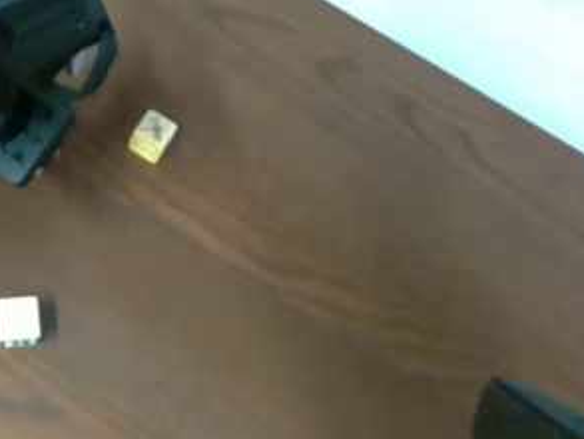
Please report the distance between the lens and the spot at column 24, row 310. (Unit: m)
~0.452 meters.
Distance from camera: which is greater, the spot at column 64, row 8 or the spot at column 465, row 352?
The spot at column 465, row 352.
quick q: the spot at column 333, row 364 farther from cam than the spot at column 74, row 10?
Yep.
What depth would a depth sensor at the camera report for the spot at column 58, row 318? (Unit: m)
~0.489 meters.
From the camera's point of view, is the spot at column 395, row 428 more than 0.36 meters away?
Yep.
